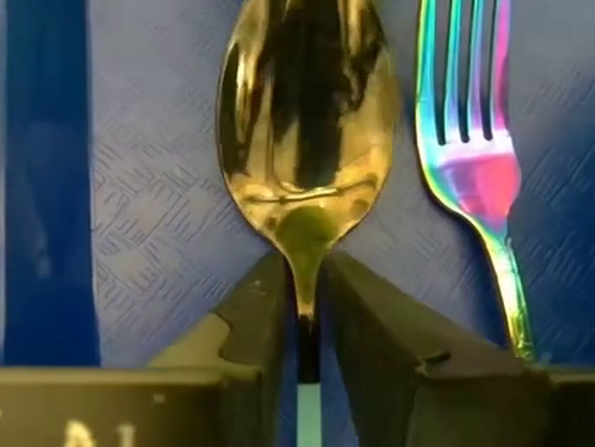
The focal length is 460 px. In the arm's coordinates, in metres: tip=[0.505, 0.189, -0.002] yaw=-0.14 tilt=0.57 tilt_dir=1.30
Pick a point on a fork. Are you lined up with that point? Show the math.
Fork: at (475, 125)
Where the gripper would land: (303, 278)
Offset right in the image ≈ 0.039 m
Offset up in the image ≈ 0.036 m
Image right, in the arm's axes = (cos(yaw), sin(yaw)) = (cos(-0.14), sin(-0.14)) = (0.990, -0.140)
Image up, in the arm's axes = (-sin(yaw), cos(yaw)) = (0.140, 0.990)
Move = offset right * image right + offset up * image up = 0.039 * (0.990, -0.140) + 0.036 * (0.140, 0.990) = (0.044, 0.030) m
Goal = tip + move = (0.505, 0.189) + (0.044, 0.030) = (0.549, 0.219) m
Length of the move = sqrt(0.044^2 + 0.030^2) = 0.053 m
Lined up (within 0.02 m)? 0.053 >= 0.02, so no
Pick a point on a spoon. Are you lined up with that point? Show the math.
Spoon: at (301, 97)
Where the gripper would land: (303, 278)
Offset right in the image ≈ -0.003 m
Offset up in the image ≈ 0.038 m
Image right, in the arm's axes = (cos(yaw), sin(yaw)) = (cos(-0.14), sin(-0.14)) = (0.990, -0.140)
Image up, in the arm's axes = (-sin(yaw), cos(yaw)) = (0.140, 0.990)
Move = offset right * image right + offset up * image up = -0.003 * (0.990, -0.140) + 0.038 * (0.140, 0.990) = (0.002, 0.038) m
Goal = tip + move = (0.505, 0.189) + (0.002, 0.038) = (0.507, 0.227) m
Length of the move = sqrt(0.002^2 + 0.038^2) = 0.038 m
Lined up (within 0.02 m)? 0.038 >= 0.02, so no
